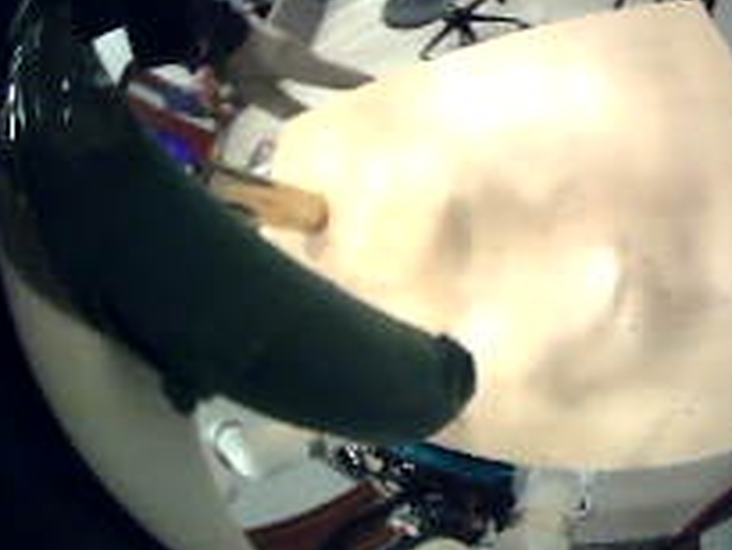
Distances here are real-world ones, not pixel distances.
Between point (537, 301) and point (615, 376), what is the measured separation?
0.515ft

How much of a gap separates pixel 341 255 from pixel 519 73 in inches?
20.62

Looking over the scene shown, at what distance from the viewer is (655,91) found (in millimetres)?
161

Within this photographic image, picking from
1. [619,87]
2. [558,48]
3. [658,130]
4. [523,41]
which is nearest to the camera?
[658,130]

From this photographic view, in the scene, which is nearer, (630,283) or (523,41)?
(630,283)

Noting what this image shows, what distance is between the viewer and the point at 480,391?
1.346 ft

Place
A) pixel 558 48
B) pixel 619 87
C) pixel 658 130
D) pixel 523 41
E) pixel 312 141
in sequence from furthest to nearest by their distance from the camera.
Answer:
1. pixel 312 141
2. pixel 523 41
3. pixel 558 48
4. pixel 619 87
5. pixel 658 130

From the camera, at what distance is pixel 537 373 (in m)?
0.34

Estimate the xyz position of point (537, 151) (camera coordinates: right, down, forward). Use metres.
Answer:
(0.250, -0.172, 0.312)

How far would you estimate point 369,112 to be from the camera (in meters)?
0.57

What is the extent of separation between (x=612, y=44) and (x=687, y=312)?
44.2 cm

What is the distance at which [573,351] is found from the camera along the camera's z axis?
30.7cm

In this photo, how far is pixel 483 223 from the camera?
0.39 m

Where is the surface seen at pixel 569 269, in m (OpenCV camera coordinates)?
(0.265, 0.013, 0.301)

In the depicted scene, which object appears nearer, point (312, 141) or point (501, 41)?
point (501, 41)

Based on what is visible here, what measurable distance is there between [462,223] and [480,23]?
1.52m

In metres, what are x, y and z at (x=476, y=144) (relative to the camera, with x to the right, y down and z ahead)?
(0.178, -0.212, 0.385)

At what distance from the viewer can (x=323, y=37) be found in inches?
83.54

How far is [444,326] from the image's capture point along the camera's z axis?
1.468 ft

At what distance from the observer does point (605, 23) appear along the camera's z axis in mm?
178

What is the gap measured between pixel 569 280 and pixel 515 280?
0.08 meters

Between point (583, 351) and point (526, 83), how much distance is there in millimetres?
438

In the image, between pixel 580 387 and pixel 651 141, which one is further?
pixel 580 387
